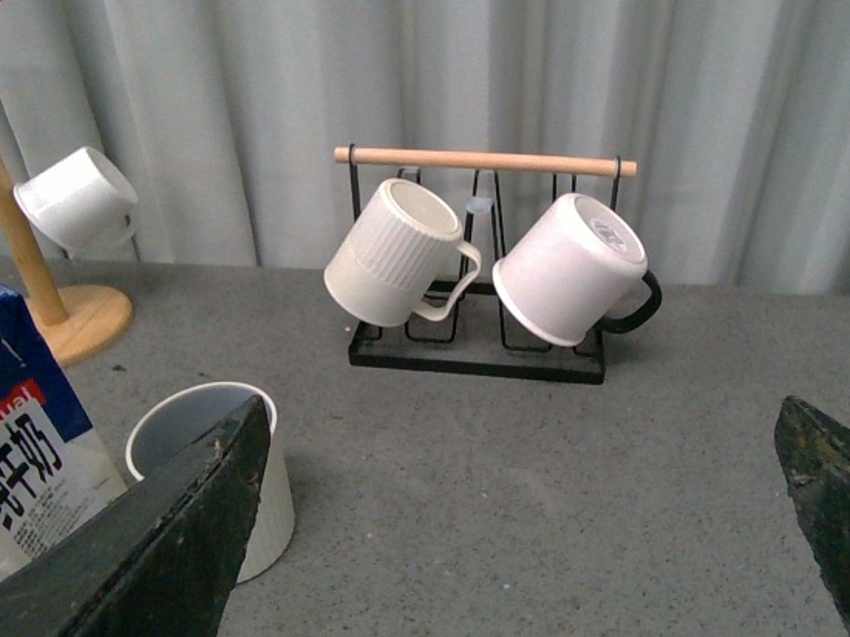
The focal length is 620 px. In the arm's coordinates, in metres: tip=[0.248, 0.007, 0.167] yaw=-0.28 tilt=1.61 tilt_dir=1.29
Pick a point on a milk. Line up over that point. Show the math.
Milk: at (19, 442)
Going straight down, the gripper lands: below the image
Offset right in the image ≈ -0.214 m
Offset up in the image ≈ 0.133 m
Image right, in the arm's axes = (cos(yaw), sin(yaw)) = (cos(-0.28), sin(-0.28)) = (0.961, -0.276)
Image up, in the arm's axes = (-sin(yaw), cos(yaw)) = (0.276, 0.961)
Move = offset right × image right + offset up × image up = -0.214 × (0.961, -0.276) + 0.133 × (0.276, 0.961) = (-0.169, 0.187) m
Target = tip + move = (0.248, 0.007) + (-0.169, 0.187) = (0.079, 0.194) m
Distance to move = √((-0.169)² + 0.187²) = 0.252 m
Lined up already (within 0.02 m)? 0.252 ≥ 0.02, so no
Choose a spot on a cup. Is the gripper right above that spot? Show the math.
Cup: at (269, 518)
Going straight down, the gripper lands: below the image
Offset right in the image ≈ -0.127 m
Offset up in the image ≈ 0.176 m
Image right, in the arm's axes = (cos(yaw), sin(yaw)) = (cos(-0.28), sin(-0.28)) = (0.961, -0.276)
Image up, in the arm's axes = (-sin(yaw), cos(yaw)) = (0.276, 0.961)
Move = offset right × image right + offset up × image up = -0.127 × (0.961, -0.276) + 0.176 × (0.276, 0.961) = (-0.073, 0.204) m
Target = tip + move = (0.248, 0.007) + (-0.073, 0.204) = (0.175, 0.211) m
Distance to move = √((-0.073)² + 0.204²) = 0.217 m
Lined up (within 0.02 m)? 0.217 ≥ 0.02, so no
